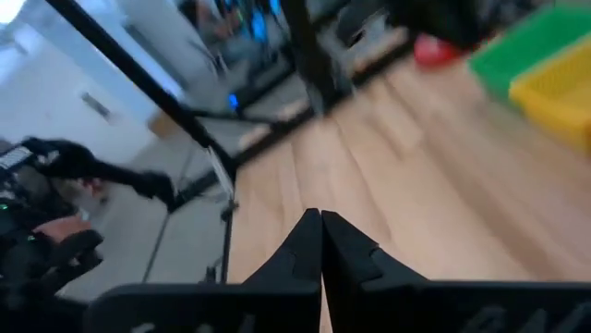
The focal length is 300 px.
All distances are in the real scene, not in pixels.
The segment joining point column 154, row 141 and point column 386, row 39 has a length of 462 centimeters.
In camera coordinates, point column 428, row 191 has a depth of 47 centimeters.
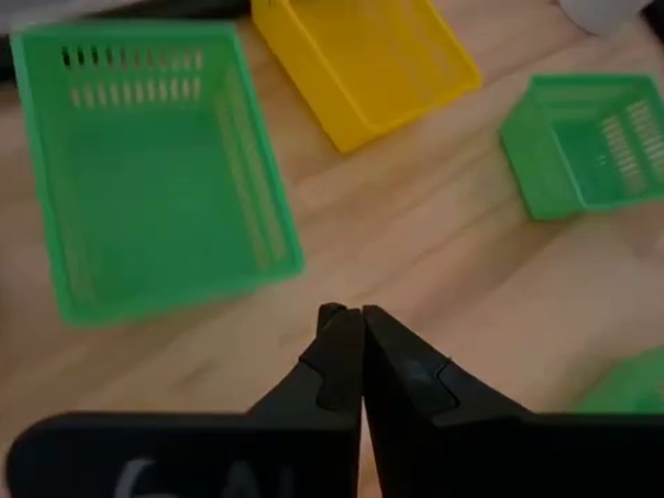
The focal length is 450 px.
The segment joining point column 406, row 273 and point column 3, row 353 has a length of 24 centimeters.
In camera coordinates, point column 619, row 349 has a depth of 37 centimeters.
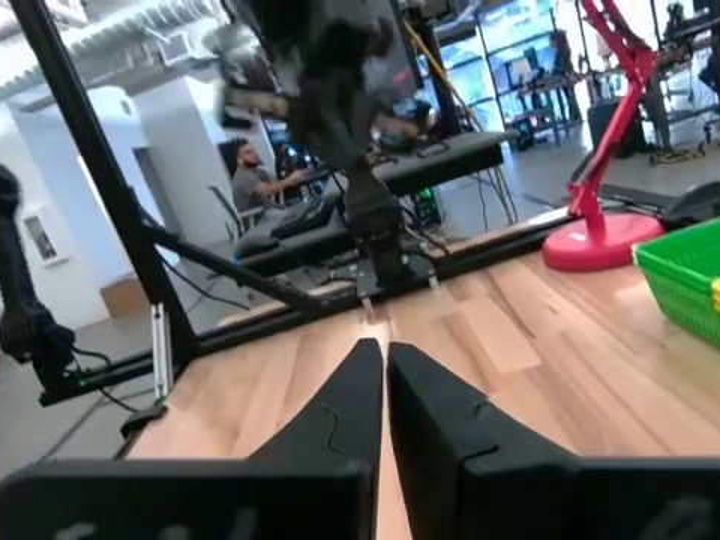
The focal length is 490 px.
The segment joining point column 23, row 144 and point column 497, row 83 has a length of 428 centimeters.
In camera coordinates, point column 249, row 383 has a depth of 64 centimeters.
